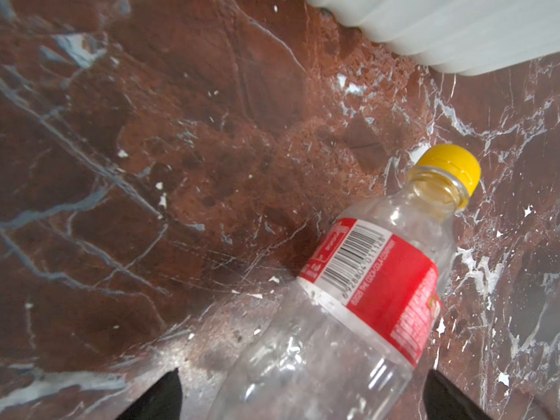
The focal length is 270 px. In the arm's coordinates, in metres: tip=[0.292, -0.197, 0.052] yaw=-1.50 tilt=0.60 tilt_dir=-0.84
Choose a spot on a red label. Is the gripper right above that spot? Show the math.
Red label: pixel (365, 267)
Where the gripper would land: (257, 335)
Offset right in the picture ≈ 0.029 m
Offset up in the picture ≈ 0.038 m
Picture right, in the arm's axes = (cos(yaw), sin(yaw)) = (cos(-1.50), sin(-1.50)) = (0.071, -0.997)
Picture up, in the arm's axes = (-sin(yaw), cos(yaw)) = (0.997, 0.071)
Move = offset right · picture right + offset up · picture up = 0.029 · (0.071, -0.997) + 0.038 · (0.997, 0.071) = (0.040, -0.026) m
New position = tip + move = (0.292, -0.197) + (0.040, -0.026) = (0.332, -0.223) m
Length of the move = √(0.040² + (-0.026)²) = 0.048 m
Lined up (within 0.02 m)? 0.048 ≥ 0.02, so no
